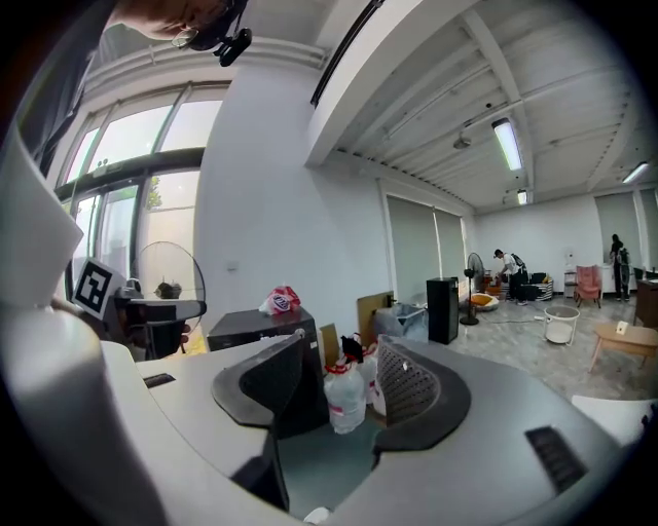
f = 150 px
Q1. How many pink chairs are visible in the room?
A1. One pink chair is visible in the room.

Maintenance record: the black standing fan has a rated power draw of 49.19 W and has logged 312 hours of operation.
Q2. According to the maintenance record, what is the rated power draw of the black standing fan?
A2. 49.19 W

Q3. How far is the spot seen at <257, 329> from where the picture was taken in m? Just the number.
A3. 0.75

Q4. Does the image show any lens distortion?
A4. Yes, the image shows strong wide-angle distortion, with dark, rounded corners.

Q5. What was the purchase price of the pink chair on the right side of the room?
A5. The price of the pink chair cannot be determined from the photo.

